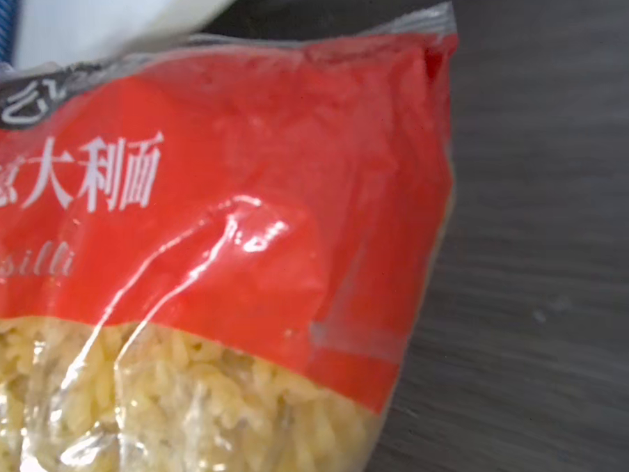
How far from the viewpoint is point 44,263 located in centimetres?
9.9

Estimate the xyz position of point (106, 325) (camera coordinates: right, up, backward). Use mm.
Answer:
(-43, -17, -89)

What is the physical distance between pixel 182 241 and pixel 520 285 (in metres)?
0.097

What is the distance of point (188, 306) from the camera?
0.288 ft

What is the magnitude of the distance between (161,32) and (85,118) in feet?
0.240

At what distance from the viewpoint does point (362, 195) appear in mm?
96

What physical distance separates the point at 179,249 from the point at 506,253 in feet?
0.318

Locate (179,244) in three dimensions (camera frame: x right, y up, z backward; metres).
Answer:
(-0.028, -0.002, -0.091)

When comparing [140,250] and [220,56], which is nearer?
[140,250]

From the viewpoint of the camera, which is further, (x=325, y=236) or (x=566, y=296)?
(x=566, y=296)

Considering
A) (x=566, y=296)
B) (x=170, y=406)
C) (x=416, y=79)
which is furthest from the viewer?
(x=566, y=296)

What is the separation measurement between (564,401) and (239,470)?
9.0cm

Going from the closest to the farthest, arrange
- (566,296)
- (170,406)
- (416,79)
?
(170,406)
(416,79)
(566,296)

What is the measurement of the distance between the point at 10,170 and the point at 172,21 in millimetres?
82

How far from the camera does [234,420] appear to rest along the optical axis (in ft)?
0.267

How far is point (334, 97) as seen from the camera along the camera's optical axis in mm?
102

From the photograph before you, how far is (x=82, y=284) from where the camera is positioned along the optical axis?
94 millimetres

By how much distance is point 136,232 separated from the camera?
94 mm

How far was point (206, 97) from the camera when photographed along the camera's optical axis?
0.351 feet

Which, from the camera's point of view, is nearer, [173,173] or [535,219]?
[173,173]

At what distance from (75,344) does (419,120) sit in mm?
83

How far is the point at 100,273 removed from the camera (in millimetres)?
93

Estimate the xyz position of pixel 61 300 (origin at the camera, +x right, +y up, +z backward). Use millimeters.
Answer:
(-56, -13, -94)
